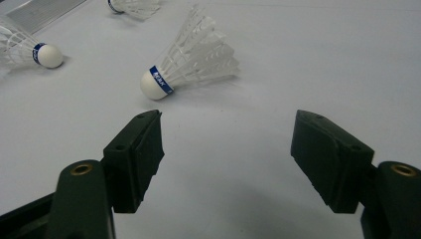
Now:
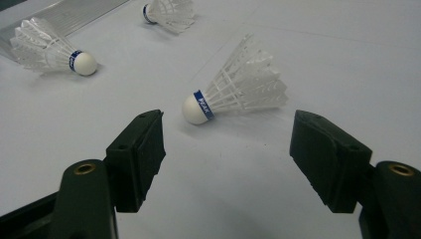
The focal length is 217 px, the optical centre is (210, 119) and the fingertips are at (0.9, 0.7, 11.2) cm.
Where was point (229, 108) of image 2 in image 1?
[185, 79]
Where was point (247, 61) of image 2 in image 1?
[194, 29]
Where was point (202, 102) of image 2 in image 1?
[156, 75]
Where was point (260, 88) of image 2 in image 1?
[209, 54]
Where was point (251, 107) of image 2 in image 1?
[206, 76]
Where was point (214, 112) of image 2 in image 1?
[172, 85]
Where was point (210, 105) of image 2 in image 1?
[165, 78]
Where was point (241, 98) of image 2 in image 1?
[193, 67]
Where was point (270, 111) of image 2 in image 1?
[228, 80]
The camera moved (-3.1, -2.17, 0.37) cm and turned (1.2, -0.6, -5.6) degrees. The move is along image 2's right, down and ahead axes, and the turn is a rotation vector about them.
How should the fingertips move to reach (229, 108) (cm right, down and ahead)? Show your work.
In image 1: (185, 79)
Lens distortion: small
Corrected for the turn = (185, 79) rotated by (-1.2, 0.6, 5.6) degrees = (191, 82)
Disparity in x = 191 - 229 = -38 px
Pixels from centre = 191 - 210 = -19 px
Depth = (focal length × move right - pixels from centre × move ahead) / disparity = (217 × (-3.1) - (-19) × 0.37) / (-38) = (-672.7 - (-7.03)) / (-38) = -665.67 / (-38) = 17.5 cm
Right of the camera = (x - centre x) × depth / focal length = (229 - 210) × 17.5 / 217 = 1.5 cm
Down from the camera = (y - centre y) × depth / focal length = (108 - 119) × 17.5 / 217 = -0.9 cm
From the fingertips = (right, down, depth) - fingertips = (1.5, -0.9, 17.5) - (0.9, 0.7, 11.2) = (0.6, -1.6, 6.3) cm
Would the fingertips close on that exact spot? no
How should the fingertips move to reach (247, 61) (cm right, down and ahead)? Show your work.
In image 1: (194, 29)
Lens distortion: small
Corrected for the turn = (194, 29) rotated by (-1.2, 0.6, 5.6) degrees = (205, 33)
Disparity in x = 205 - 247 = -42 px
Pixels from centre = 205 - 210 = -5 px
Depth = (focal length × move right - pixels from centre × move ahead) / disparity = (217 × (-3.1) - (-5) × 0.37) / (-42) = (-672.7 - (-1.85)) / (-42) = -670.85 / (-42) = 16.0 cm
Right of the camera = (x - centre x) × depth / focal length = (247 - 210) × 16.0 / 217 = 2.7 cm
Down from the camera = (y - centre y) × depth / focal length = (61 - 119) × 16.0 / 217 = -4.3 cm
From the fingertips = (right, down, depth) - fingertips = (2.7, -4.3, 16.0) - (0.9, 0.7, 11.2) = (1.8, -5.0, 4.8) cm
Would the fingertips close on that exact spot? no
